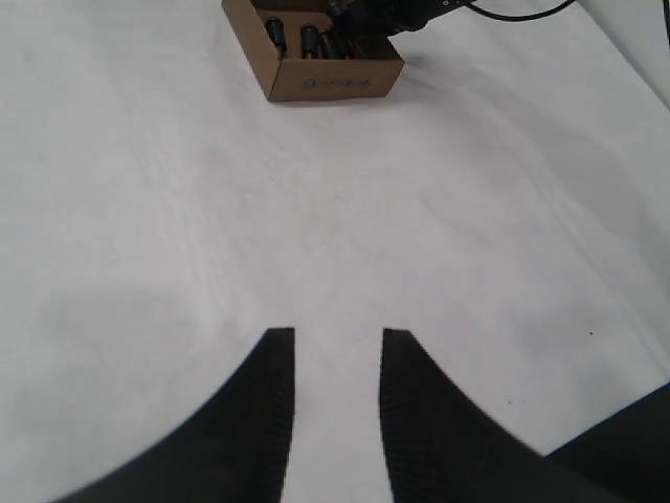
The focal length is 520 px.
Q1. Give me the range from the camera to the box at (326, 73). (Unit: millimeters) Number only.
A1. 503

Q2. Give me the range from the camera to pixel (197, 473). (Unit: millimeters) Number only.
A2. 64

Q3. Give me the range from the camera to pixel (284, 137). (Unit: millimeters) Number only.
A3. 498

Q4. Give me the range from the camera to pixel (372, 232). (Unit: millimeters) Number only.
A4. 481

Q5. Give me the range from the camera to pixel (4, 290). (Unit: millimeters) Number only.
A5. 339

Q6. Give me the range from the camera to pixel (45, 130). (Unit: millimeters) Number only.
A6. 413

